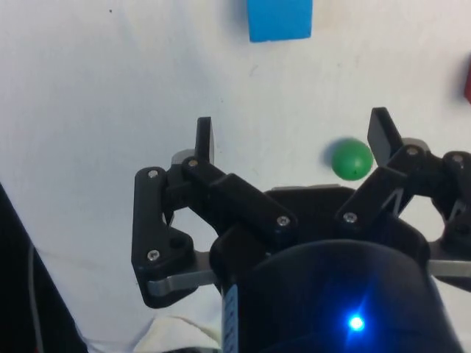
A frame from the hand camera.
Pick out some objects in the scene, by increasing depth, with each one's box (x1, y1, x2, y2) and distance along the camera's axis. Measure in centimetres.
1. blue block: [247, 0, 313, 42], 34.5 cm
2. green ball: [332, 139, 373, 181], 46.5 cm
3. white cloth: [133, 317, 221, 353], 74.2 cm

